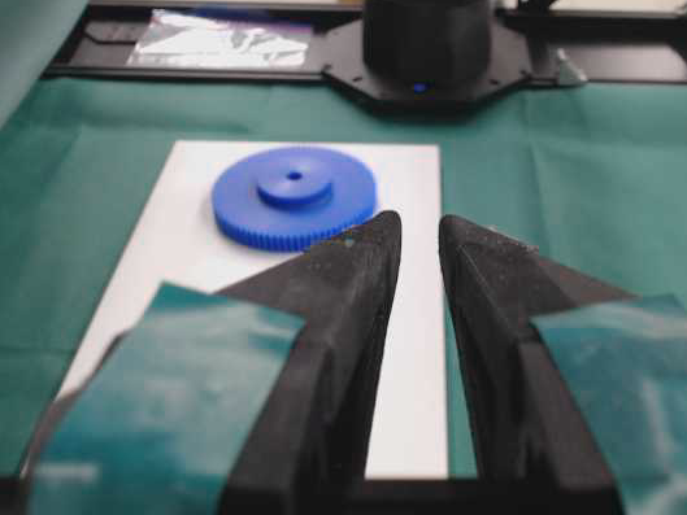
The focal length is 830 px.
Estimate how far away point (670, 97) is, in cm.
73.2
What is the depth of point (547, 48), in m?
0.819
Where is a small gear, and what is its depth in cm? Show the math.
Position in the image: (286, 197)
Edges: (212, 199), (375, 199)
Span in the image = 375 - 212 = 163 px
True span ≈ 11.2 cm
Distance from the camera = focal length · true span / span in the image = 830 · 11.2 / 163 = 57.0 cm
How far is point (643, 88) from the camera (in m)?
0.744
